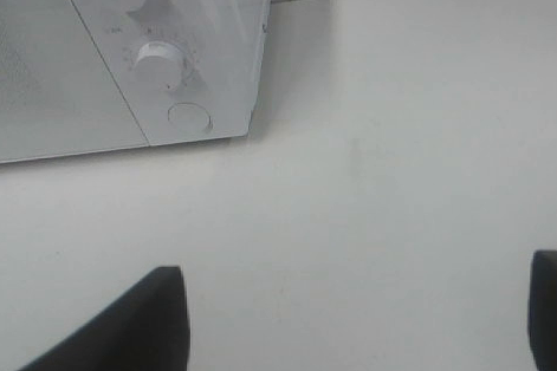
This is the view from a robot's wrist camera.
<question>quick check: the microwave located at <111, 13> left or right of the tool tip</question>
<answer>left</answer>
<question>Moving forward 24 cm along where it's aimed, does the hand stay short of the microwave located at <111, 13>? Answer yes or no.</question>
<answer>Yes</answer>
